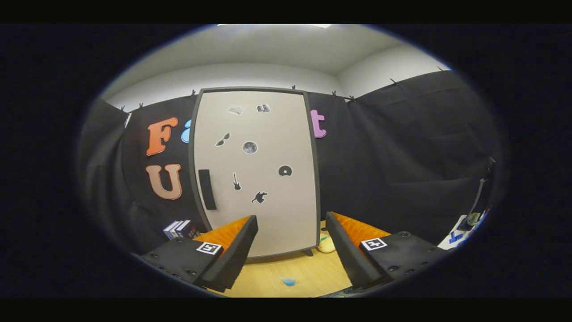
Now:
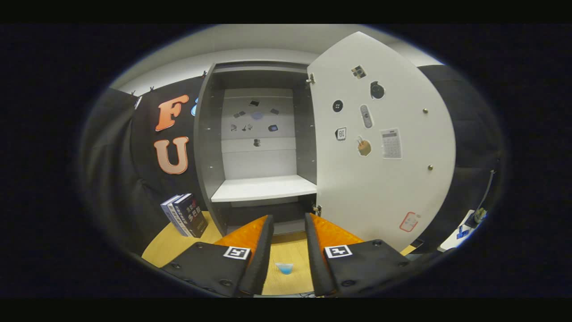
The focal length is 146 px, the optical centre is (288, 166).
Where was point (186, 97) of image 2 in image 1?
[175, 120]
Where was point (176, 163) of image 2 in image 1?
[170, 188]
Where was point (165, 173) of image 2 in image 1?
[159, 197]
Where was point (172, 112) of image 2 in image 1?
[162, 135]
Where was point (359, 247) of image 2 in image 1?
on the gripper
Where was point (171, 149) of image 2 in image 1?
[164, 175]
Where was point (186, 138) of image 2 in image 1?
[178, 166]
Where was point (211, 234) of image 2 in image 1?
hidden
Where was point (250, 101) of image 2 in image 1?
hidden
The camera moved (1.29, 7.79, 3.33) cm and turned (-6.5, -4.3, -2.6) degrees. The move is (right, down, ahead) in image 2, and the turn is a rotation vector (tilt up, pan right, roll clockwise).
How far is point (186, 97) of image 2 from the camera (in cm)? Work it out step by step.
In image 1: (175, 120)
Lens distortion: too large to triangulate
Estimated depth ≈ 76.4 cm
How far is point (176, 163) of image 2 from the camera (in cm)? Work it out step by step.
In image 1: (170, 188)
Lens distortion: too large to triangulate
Estimated depth ≈ 79.5 cm
